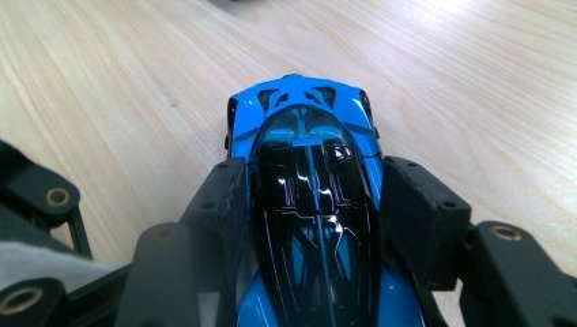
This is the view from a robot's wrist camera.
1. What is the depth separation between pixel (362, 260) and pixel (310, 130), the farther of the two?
about 37 mm
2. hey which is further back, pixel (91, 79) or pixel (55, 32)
pixel (55, 32)
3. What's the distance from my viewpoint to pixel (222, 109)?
about 170 mm
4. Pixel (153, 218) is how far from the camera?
about 132 mm
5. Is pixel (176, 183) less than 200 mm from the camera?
yes
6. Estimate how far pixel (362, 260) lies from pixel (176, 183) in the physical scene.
about 95 mm
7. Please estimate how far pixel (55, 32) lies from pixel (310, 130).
about 220 mm
